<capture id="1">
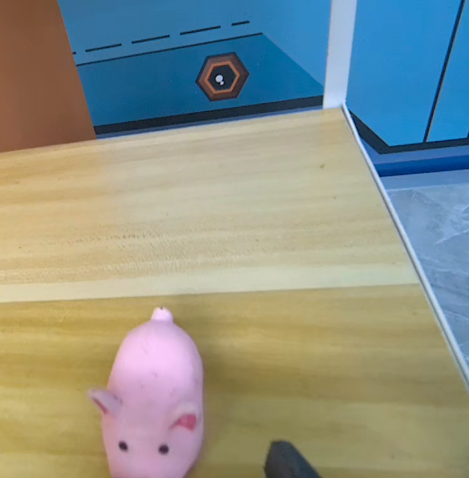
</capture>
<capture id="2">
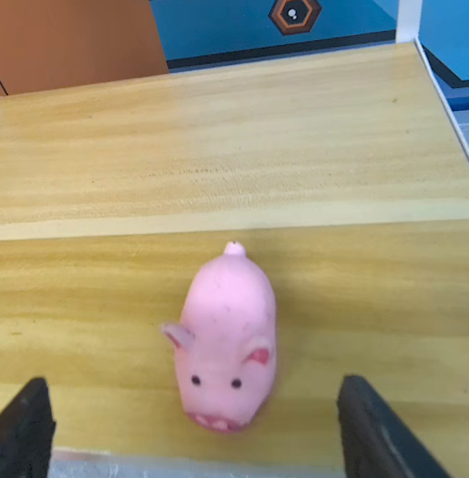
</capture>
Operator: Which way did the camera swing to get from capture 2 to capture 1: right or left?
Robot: right
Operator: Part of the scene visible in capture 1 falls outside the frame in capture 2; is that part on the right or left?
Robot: right
